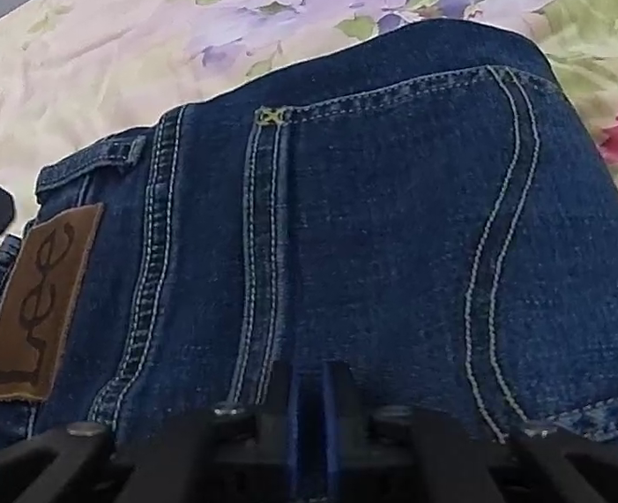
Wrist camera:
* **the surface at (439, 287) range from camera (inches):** 6.2
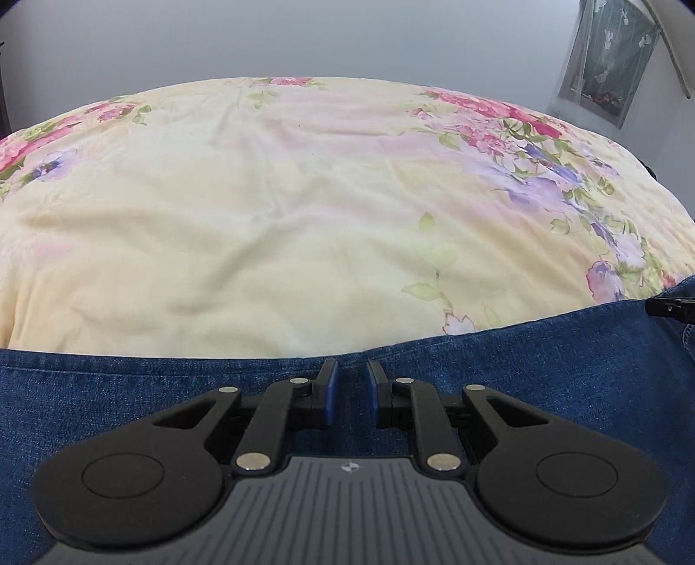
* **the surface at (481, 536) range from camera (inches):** 1.5
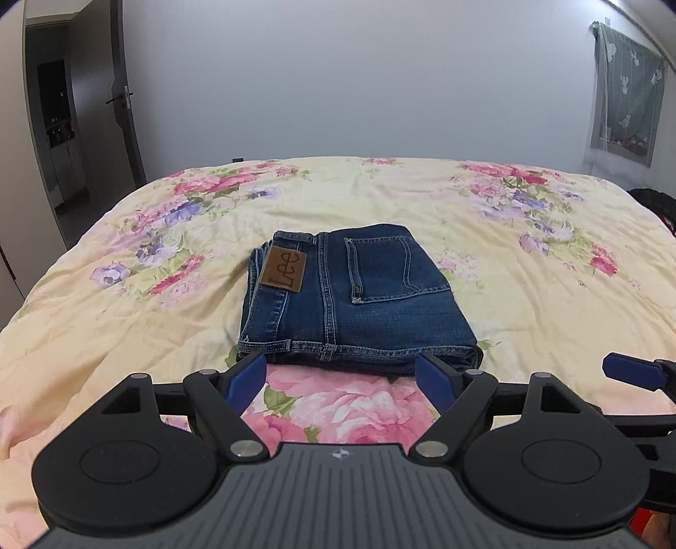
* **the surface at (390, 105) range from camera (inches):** 66.5
